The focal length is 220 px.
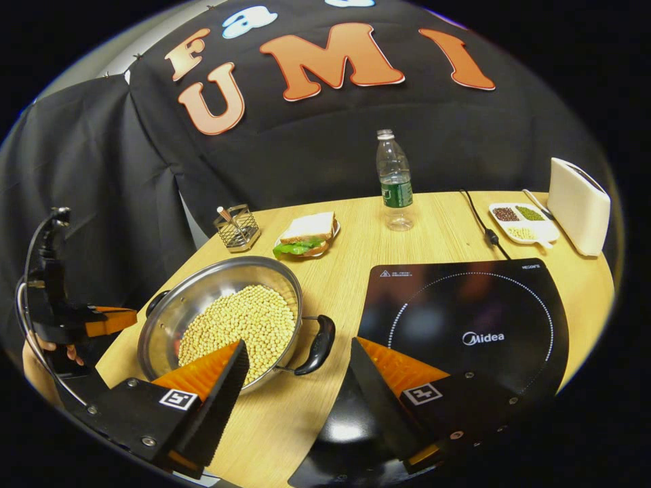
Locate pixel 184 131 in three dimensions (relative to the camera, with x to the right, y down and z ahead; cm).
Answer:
(-48.6, -47.6, 56.1)

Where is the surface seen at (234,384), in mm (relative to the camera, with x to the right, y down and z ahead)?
(-47, 89, 88)

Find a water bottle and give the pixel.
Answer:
[395, 179]

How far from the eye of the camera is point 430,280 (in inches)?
9.34

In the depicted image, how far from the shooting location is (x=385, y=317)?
21.2 centimetres

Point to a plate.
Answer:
[336, 232]

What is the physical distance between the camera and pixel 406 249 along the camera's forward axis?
1.215 ft

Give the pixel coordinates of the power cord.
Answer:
(479, 220)

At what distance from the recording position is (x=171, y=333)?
264 millimetres

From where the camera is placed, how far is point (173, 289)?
11.89 inches

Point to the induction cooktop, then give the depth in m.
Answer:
(469, 325), 0.169 m

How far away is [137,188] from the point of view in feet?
1.987

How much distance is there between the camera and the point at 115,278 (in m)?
0.543

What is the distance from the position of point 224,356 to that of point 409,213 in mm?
402

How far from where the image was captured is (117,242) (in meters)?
0.565

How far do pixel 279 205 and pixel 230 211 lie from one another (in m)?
0.263

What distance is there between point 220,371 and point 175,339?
276 millimetres

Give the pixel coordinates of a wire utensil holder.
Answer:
[237,228]

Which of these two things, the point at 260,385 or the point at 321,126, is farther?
the point at 321,126

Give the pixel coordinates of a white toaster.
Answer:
(578, 205)

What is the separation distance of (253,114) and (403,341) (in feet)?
2.290

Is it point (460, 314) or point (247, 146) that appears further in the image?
point (247, 146)

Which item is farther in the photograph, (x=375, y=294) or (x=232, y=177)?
(x=232, y=177)
